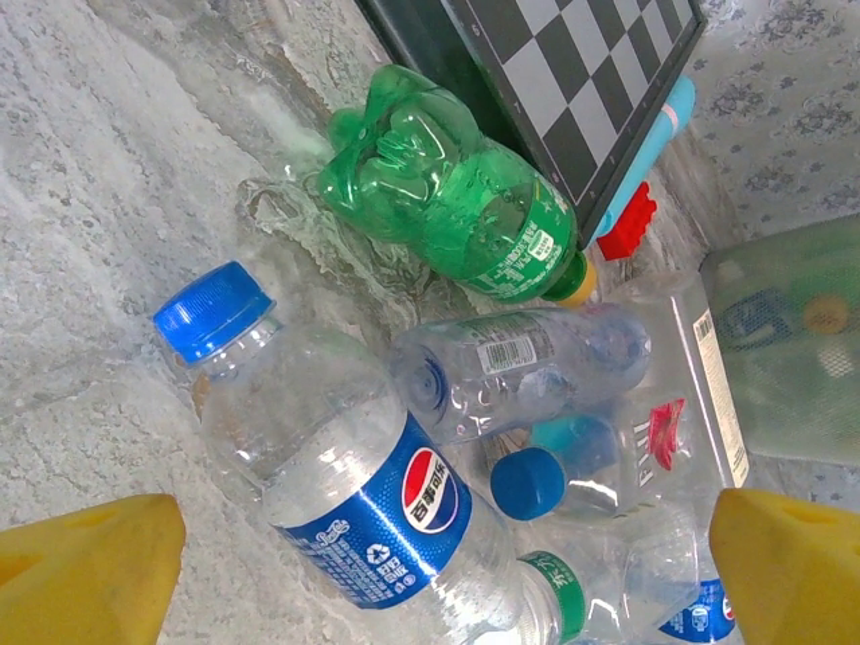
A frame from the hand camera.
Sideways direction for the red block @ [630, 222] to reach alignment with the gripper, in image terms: left.
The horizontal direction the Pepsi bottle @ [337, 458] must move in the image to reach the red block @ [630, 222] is right.
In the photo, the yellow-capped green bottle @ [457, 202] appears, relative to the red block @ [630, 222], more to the left.
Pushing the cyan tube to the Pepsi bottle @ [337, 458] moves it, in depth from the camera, closer
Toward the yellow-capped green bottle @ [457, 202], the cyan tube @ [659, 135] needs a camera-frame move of 15.7 centimeters to the left, 9.6 centimeters down and 19.7 centimeters back.
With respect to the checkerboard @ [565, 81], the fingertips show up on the left side of the frame.
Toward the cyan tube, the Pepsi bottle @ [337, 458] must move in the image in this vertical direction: up.
